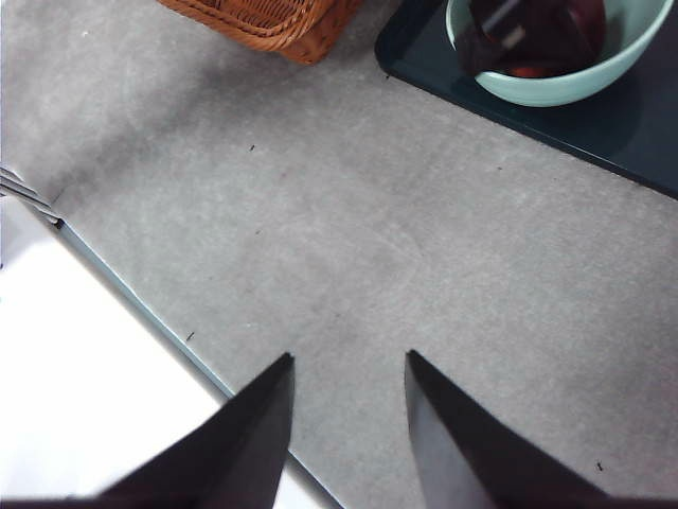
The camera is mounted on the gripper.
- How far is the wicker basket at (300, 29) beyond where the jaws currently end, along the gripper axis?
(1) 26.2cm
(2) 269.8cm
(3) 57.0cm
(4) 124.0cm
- 1
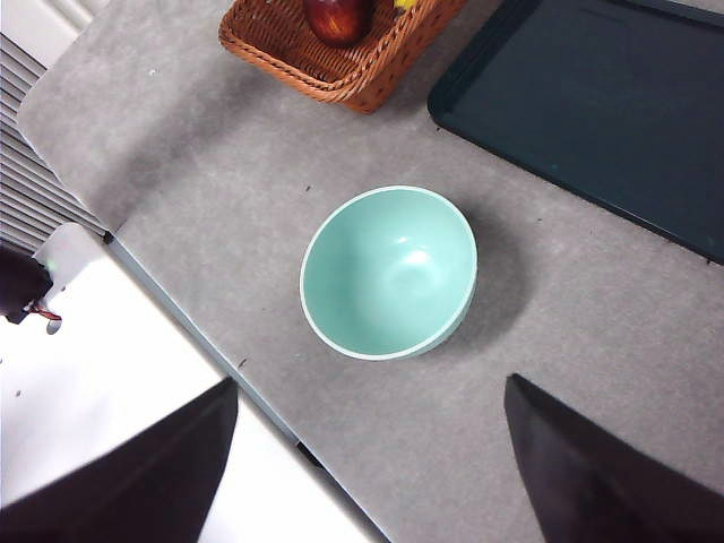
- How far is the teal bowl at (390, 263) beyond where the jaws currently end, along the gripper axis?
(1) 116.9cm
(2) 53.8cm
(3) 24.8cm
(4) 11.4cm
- 3
